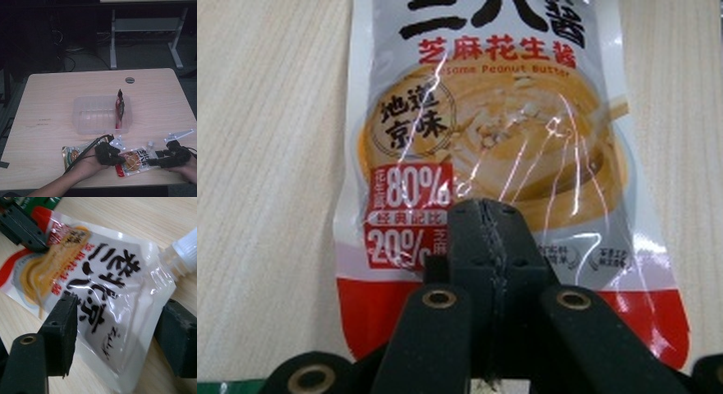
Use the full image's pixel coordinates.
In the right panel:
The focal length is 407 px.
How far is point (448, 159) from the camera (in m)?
0.104
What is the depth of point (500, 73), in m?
0.111
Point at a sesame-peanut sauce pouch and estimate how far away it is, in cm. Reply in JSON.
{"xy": [497, 125], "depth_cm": 10.7}
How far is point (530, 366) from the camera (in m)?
0.074
